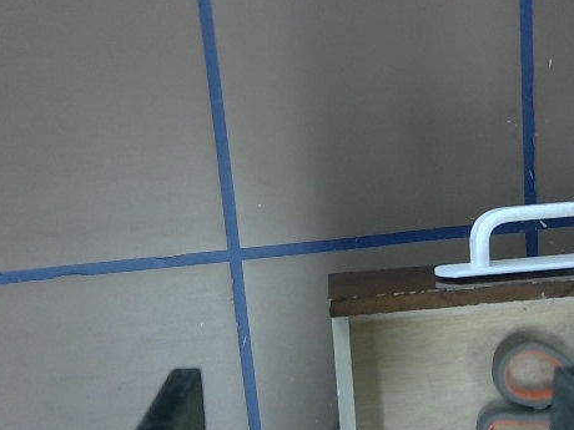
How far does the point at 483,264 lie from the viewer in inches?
11.96

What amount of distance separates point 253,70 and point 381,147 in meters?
0.11

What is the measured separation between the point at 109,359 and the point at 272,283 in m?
0.15

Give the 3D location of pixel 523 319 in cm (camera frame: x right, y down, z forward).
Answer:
(14.5, 6.5, 34.7)

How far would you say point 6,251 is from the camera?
484 millimetres

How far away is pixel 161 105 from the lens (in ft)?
1.51

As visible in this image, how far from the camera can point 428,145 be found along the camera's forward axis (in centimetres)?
45.2

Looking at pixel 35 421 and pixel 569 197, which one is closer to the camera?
pixel 569 197

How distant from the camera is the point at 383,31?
0.44 m

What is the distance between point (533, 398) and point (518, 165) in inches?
7.50

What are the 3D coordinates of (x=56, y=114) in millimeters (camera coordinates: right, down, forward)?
(-176, -77, 466)

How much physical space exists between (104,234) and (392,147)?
23.9cm

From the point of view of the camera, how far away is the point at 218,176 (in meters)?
0.47

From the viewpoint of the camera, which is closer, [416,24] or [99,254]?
[416,24]

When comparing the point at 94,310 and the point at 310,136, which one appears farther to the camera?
the point at 94,310

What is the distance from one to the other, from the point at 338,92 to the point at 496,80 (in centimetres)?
12.2

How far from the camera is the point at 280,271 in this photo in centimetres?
47.3

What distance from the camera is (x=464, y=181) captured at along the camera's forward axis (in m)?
0.45

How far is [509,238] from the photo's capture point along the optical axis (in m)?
0.46

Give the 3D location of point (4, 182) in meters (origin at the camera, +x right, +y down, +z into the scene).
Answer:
(-0.220, -0.025, 0.476)

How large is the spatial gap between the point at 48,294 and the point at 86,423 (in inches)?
4.51
